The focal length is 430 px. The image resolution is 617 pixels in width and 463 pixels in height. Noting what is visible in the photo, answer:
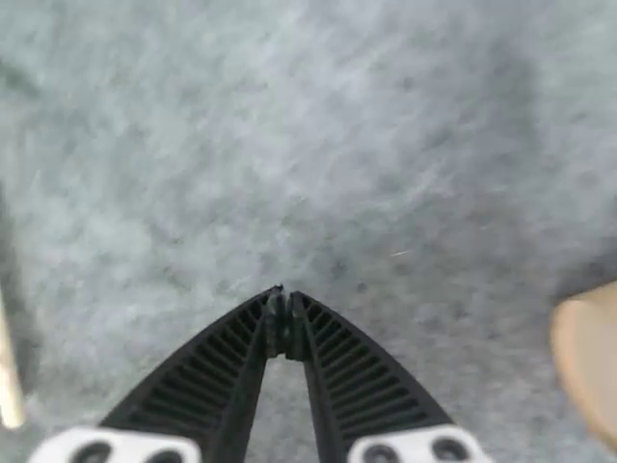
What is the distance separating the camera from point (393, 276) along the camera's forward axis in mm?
143

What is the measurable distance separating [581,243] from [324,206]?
0.094 m

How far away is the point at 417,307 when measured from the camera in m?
0.146

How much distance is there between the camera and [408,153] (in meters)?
0.141

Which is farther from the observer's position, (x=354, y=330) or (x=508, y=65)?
(x=508, y=65)

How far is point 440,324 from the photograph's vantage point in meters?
0.148

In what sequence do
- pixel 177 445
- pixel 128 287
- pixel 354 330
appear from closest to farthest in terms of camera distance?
pixel 177 445, pixel 354 330, pixel 128 287

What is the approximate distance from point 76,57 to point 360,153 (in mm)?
85

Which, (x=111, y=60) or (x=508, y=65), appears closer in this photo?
(x=111, y=60)

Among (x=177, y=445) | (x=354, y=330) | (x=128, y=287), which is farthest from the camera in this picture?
(x=128, y=287)

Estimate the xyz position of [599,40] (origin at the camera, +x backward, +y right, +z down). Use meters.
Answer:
(-0.148, 0.096, -0.065)

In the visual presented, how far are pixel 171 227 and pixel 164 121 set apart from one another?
0.031 meters

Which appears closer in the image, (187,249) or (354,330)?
(354,330)

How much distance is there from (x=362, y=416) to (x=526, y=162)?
106mm

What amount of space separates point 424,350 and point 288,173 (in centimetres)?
7.5

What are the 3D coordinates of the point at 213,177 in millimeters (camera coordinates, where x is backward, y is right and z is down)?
(-131, -32, -16)

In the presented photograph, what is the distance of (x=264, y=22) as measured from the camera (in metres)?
0.129

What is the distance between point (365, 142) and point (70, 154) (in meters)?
0.086

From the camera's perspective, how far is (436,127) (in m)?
0.141

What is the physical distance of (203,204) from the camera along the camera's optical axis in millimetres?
131

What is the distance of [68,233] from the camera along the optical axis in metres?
0.124

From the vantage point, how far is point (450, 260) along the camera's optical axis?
14.6cm

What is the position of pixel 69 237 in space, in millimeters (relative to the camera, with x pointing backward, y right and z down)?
(-124, -71, 2)
